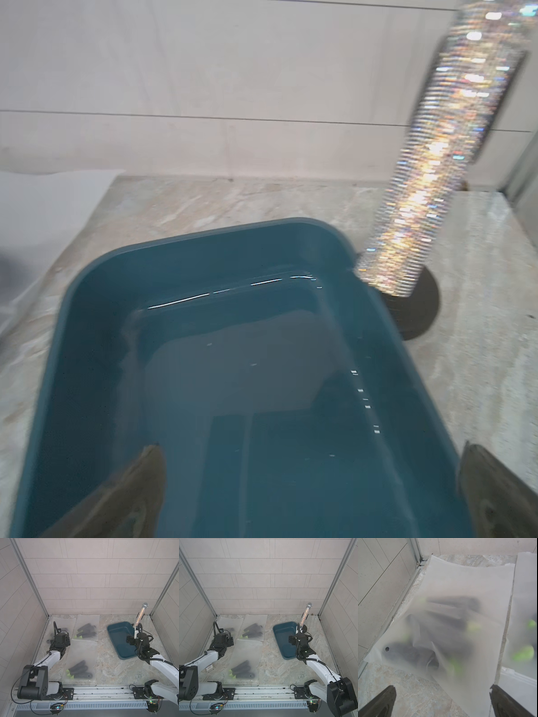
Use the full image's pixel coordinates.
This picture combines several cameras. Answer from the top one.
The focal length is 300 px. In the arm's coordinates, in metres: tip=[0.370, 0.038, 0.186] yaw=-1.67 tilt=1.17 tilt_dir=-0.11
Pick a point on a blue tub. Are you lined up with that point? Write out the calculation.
Blue tub: at (90, 298)
Where the gripper would land if it went straight down: (304, 517)
Error right in the image ~ -0.190 m
Error up in the image ~ 0.137 m
Image right, in the arm's axes = (cos(yaw), sin(yaw)) = (cos(-1.67), sin(-1.67)) = (-0.099, -0.995)
Image up, in the arm's axes = (-sin(yaw), cos(yaw)) = (0.995, -0.099)
Move = error right * image right + error up * image up = -0.190 * (-0.099, -0.995) + 0.137 * (0.995, -0.099) = (0.155, 0.175) m
New position = tip + move = (0.370, 0.038) + (0.155, 0.175) = (0.525, 0.213) m
Length of the move = sqrt(0.155**2 + 0.175**2) = 0.234 m
Lined up (within 0.02 m)? 0.234 >= 0.02, so no
